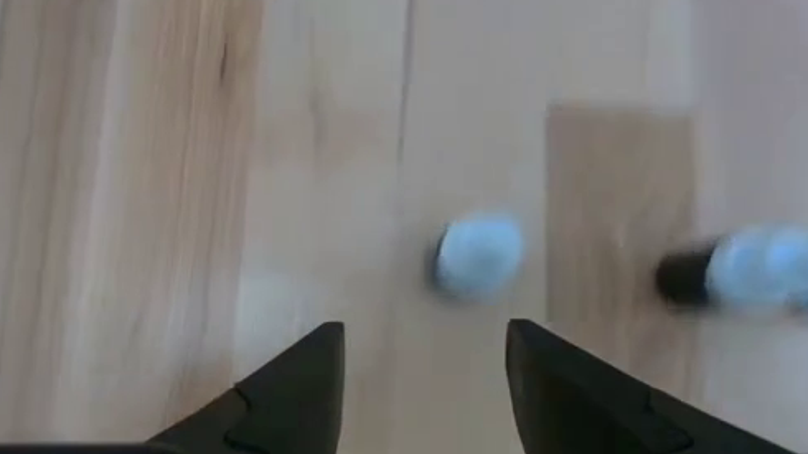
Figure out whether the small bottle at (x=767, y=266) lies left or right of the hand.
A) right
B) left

A)

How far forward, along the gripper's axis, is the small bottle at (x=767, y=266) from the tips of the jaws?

15 millimetres

